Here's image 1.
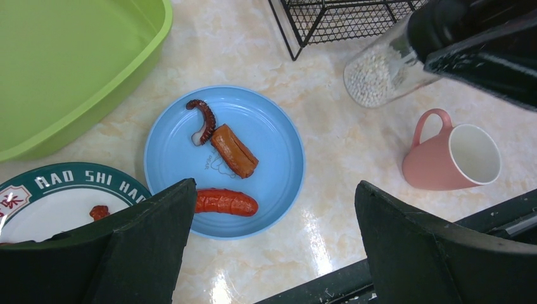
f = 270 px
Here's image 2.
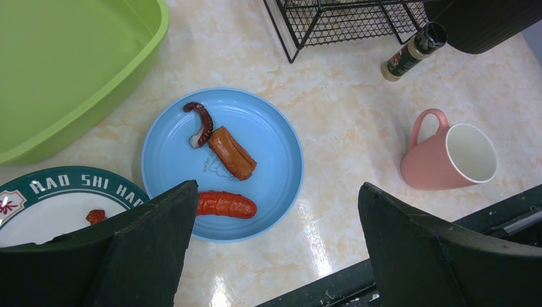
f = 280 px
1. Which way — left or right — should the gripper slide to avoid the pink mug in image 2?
Left
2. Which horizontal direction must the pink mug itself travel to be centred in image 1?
Left
